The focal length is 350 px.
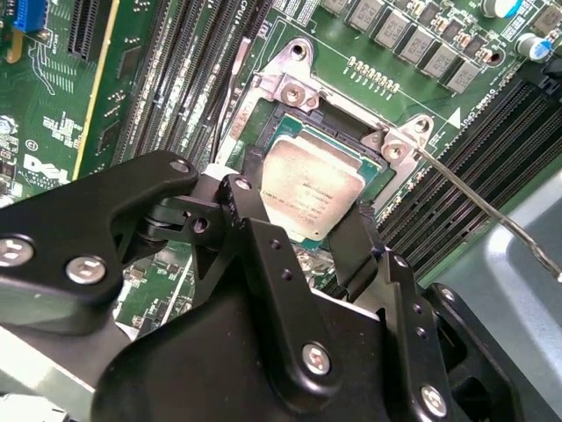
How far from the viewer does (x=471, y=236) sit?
165mm

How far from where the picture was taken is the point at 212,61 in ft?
0.411

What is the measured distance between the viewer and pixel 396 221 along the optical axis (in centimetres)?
16.2

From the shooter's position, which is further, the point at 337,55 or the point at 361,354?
the point at 337,55

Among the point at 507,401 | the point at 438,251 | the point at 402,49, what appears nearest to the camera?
the point at 507,401

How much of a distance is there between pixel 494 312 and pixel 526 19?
11.2cm

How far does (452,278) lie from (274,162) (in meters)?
0.110

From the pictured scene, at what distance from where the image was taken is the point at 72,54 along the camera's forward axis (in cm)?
11.7

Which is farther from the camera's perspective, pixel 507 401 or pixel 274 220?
pixel 274 220

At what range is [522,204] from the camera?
0.512ft

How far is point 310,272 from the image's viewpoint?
0.585 feet

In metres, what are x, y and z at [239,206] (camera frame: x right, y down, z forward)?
(-0.012, -0.001, 0.100)

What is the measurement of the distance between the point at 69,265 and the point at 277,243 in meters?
0.045

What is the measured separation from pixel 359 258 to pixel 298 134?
0.053 meters

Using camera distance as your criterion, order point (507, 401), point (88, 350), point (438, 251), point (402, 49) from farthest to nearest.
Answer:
point (438, 251)
point (402, 49)
point (507, 401)
point (88, 350)

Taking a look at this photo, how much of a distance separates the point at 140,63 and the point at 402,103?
98mm

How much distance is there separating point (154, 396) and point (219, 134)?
0.351 feet

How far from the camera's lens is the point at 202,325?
0.219 ft

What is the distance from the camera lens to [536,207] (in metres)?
0.152

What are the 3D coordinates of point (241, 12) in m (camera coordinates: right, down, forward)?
(-0.013, -0.066, 0.116)

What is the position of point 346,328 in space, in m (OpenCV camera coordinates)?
(0.016, 0.029, 0.084)

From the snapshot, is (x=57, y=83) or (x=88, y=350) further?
(x=57, y=83)

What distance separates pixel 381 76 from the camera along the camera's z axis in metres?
0.127
